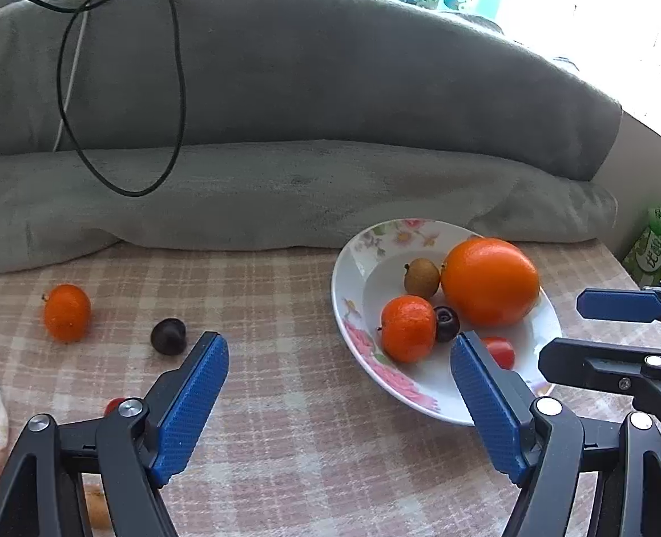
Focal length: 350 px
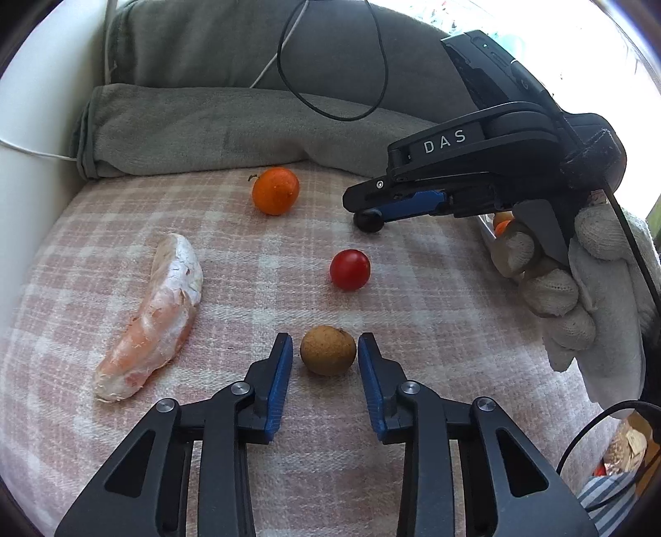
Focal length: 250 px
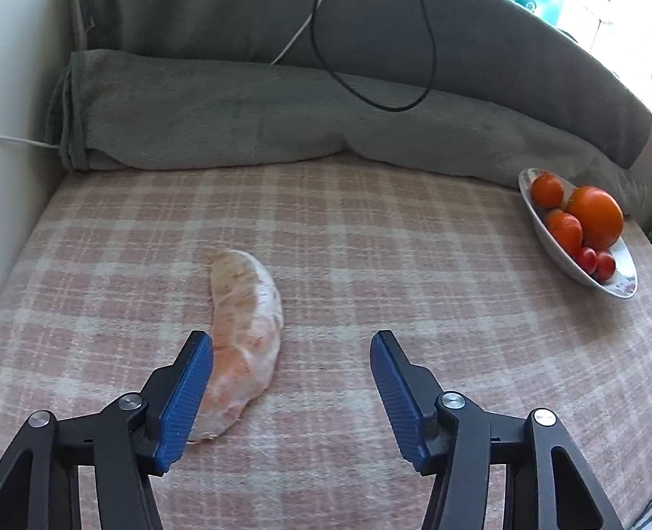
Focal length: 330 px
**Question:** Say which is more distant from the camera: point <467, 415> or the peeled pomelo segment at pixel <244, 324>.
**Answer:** the peeled pomelo segment at pixel <244, 324>

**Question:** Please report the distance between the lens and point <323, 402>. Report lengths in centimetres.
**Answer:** 15.0 cm

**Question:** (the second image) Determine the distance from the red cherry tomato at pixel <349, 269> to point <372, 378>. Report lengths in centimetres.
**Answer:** 7.2 cm

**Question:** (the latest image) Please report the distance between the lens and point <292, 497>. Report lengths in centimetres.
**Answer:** 11.7 cm

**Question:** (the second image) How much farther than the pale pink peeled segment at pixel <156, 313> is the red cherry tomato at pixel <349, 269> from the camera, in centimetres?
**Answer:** 4.9 cm

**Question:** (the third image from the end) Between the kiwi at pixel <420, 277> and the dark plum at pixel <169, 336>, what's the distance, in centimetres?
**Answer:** 17.4 cm

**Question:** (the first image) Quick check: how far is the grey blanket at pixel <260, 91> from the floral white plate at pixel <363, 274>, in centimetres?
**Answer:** 15.6 cm

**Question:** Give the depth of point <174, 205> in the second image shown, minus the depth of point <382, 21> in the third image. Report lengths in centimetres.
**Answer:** -6.0 cm

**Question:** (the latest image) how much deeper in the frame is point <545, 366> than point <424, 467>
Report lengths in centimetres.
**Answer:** 12.4 cm

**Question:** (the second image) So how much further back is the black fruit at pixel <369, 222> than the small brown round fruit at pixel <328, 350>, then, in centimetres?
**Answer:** 7.8 cm

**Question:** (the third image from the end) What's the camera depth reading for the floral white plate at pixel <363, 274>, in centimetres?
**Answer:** 24.8 cm

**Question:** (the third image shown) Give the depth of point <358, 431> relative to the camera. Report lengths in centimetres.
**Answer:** 14.3 cm

